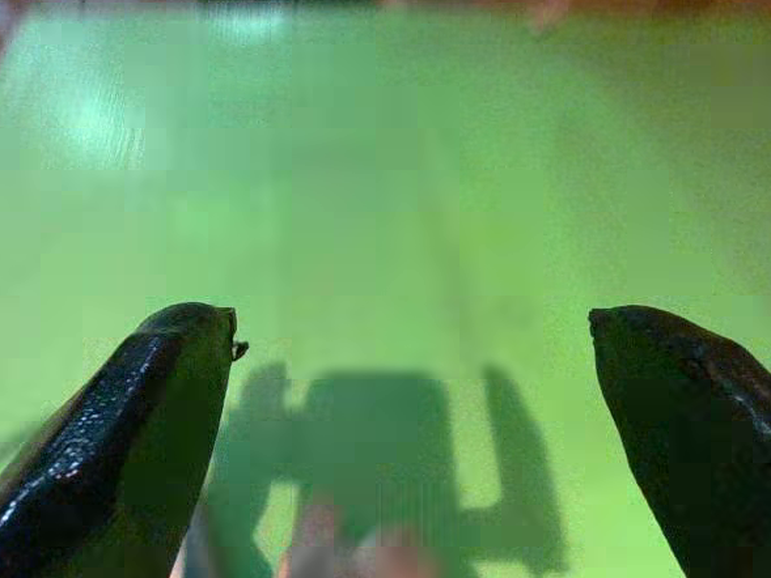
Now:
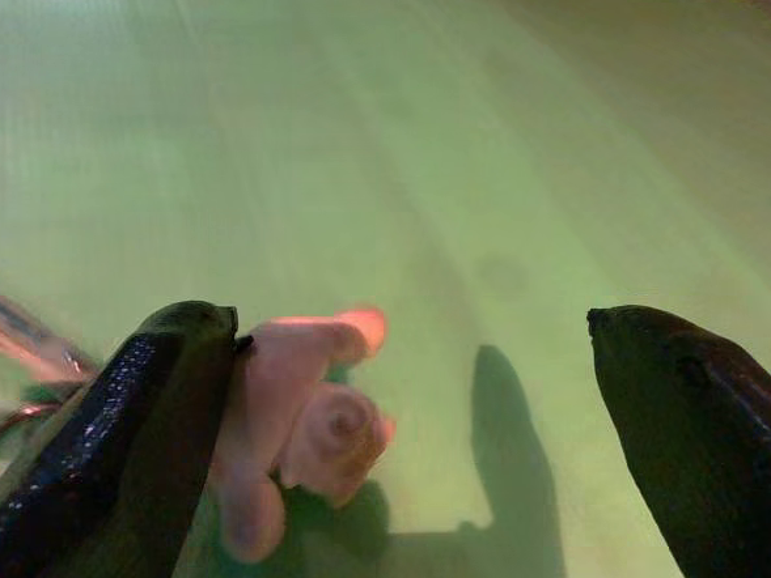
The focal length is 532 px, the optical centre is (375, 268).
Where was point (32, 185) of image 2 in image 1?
[228, 230]
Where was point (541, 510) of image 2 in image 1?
[524, 514]
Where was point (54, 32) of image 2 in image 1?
[255, 118]
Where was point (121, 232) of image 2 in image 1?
[276, 268]
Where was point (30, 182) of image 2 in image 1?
[227, 228]
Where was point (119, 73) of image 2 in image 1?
[292, 151]
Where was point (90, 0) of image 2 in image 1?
[281, 93]
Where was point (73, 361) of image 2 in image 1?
hidden
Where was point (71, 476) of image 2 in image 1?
on the gripper
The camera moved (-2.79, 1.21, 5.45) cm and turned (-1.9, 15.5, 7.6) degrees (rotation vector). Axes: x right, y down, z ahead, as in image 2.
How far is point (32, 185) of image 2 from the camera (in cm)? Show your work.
Same point in image 1: (228, 230)
Lens distortion: small
Without the rotation = (228, 230) rotated by (1.9, -15.5, -7.6) degrees = (50, 239)
Parallax in y = 239 - 185 = 54 px
Pixels from centre = 239 - 268 = -29 px
Depth = (focal length × move down - pixels from centre × move ahead) / parallax = (532 × 1.21 - (-29) × 5.45) / 54 = (643.72 - (-158.05)) / 54 = 801.77 / 54 = 14.8 cm
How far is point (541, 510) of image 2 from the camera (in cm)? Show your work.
Same point in image 1: (524, 514)
Lens distortion: small
Without the rotation = (524, 514) rotated by (1.9, -15.5, -7.6) degrees = (404, 471)
Parallax in x = 404 - 541 = -137 px
Pixels from centre = 404 - 375 = 29 px
Depth = (focal length × move right - pixels from centre × move ahead) / parallax = (532 × (-2.79) - 29 × 5.45) / (-137) = (-1484.28 - 158.05) / (-137) = -1642.33 / (-137) = 12.0 cm
